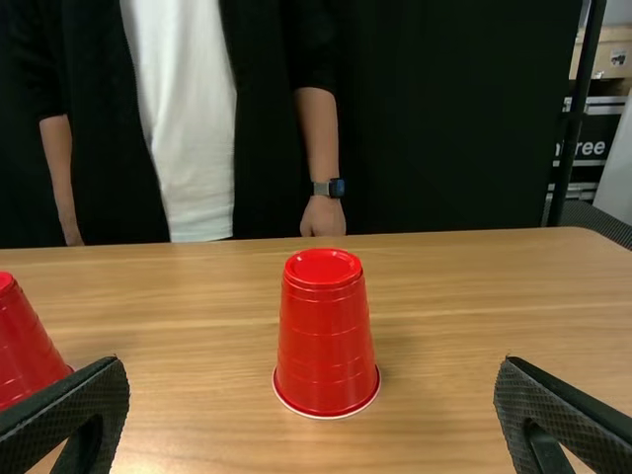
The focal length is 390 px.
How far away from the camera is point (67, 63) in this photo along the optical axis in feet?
1.931

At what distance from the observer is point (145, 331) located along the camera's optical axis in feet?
1.385

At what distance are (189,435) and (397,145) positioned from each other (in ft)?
2.359

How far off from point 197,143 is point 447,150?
55.1 cm

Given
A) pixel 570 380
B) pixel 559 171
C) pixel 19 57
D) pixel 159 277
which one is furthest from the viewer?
pixel 559 171

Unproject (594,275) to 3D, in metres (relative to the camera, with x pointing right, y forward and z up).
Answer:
(0.369, 0.490, -0.047)

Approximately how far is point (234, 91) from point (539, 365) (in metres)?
0.559

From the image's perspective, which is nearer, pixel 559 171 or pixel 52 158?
pixel 52 158

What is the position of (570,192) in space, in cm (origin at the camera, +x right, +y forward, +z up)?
(150.8, 219.5, 27.0)

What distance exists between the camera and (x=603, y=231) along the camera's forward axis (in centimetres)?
155.0

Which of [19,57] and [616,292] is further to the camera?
[19,57]

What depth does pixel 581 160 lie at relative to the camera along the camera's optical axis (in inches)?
83.73

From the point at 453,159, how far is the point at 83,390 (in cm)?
90.6

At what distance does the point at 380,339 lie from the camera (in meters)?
0.394

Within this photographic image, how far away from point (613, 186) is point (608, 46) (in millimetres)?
711

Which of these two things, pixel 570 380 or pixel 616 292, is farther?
pixel 616 292

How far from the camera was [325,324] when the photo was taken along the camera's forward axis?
287mm

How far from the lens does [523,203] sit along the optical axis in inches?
37.13

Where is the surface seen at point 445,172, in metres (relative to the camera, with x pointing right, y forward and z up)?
(0.315, 0.884, 0.154)

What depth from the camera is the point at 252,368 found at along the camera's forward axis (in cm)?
36.2

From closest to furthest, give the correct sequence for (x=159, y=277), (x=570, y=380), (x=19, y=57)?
1. (x=570, y=380)
2. (x=159, y=277)
3. (x=19, y=57)

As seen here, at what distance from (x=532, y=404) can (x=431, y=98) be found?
83.9 centimetres

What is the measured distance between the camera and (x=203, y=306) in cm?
46.4
